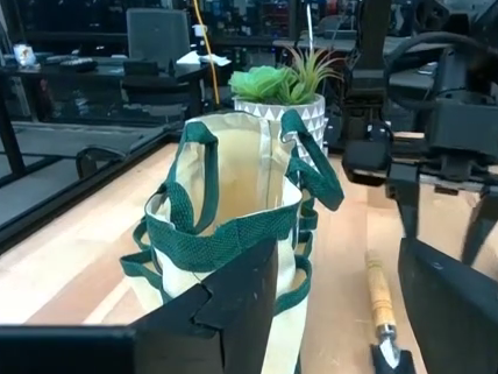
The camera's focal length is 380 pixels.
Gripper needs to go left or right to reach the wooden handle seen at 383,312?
Right.

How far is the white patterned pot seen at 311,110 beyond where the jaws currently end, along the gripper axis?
42.9 centimetres.

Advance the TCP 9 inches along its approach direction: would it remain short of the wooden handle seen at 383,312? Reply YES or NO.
NO.

